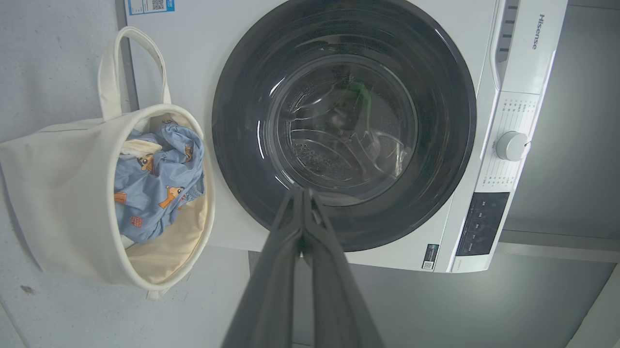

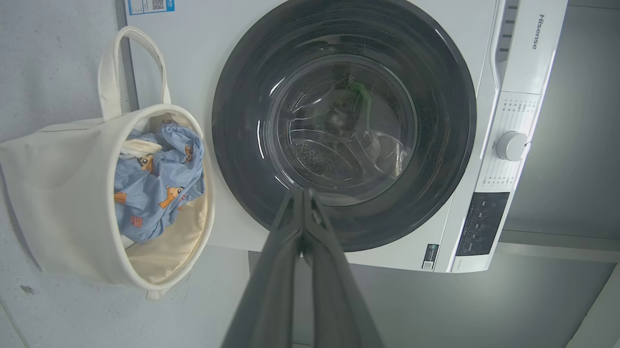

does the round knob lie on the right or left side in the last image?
right

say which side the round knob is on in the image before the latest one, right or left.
right

